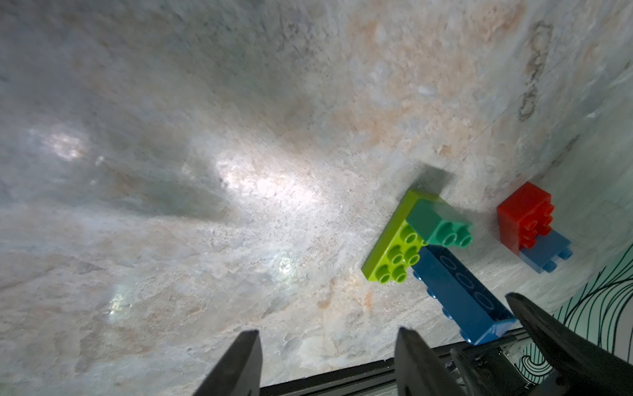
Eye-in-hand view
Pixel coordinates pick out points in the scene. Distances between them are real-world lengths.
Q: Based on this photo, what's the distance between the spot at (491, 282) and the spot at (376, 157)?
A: 26.2 centimeters
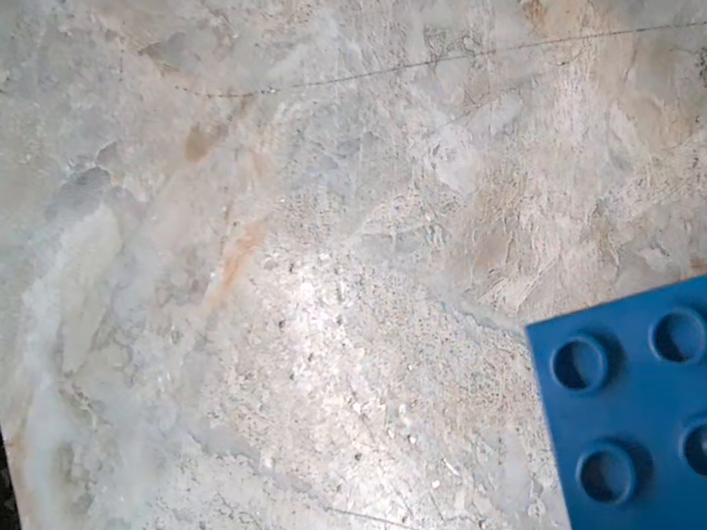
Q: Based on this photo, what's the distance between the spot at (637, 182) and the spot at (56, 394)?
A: 19.7 centimeters
